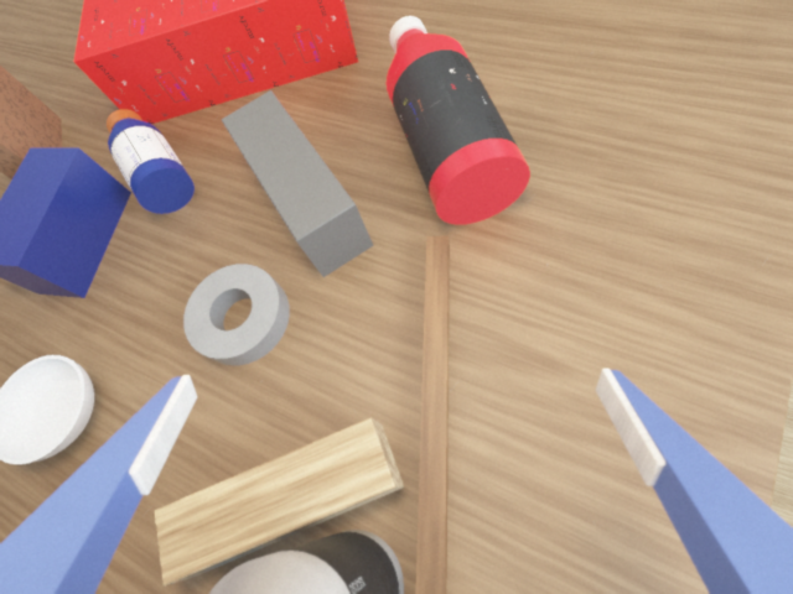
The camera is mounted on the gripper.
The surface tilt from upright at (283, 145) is 90°.
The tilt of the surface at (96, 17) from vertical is 90°.
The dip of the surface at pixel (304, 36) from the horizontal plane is 90°.
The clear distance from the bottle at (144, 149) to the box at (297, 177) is 2 in.
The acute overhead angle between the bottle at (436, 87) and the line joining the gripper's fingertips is 74°.
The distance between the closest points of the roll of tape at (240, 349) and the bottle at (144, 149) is 4 in.
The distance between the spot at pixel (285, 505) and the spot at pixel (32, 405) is 9 in.
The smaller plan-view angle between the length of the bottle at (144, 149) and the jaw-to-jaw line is 55°.
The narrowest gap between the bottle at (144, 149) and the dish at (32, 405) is 5 in.
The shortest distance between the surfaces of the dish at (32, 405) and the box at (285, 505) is 4 in.
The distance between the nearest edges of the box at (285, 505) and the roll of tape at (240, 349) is 3 in.
